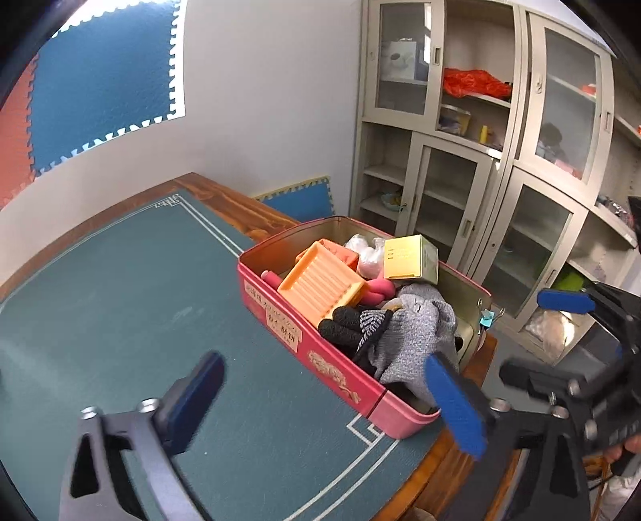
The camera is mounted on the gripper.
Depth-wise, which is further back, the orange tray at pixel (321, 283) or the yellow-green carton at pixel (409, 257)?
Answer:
The yellow-green carton
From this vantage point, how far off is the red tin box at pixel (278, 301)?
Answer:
About 21.6 cm
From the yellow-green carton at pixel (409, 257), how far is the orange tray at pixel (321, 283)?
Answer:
About 10.1 cm
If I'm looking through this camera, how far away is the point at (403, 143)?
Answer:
About 138.6 cm
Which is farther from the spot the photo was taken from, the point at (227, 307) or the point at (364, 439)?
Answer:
The point at (227, 307)
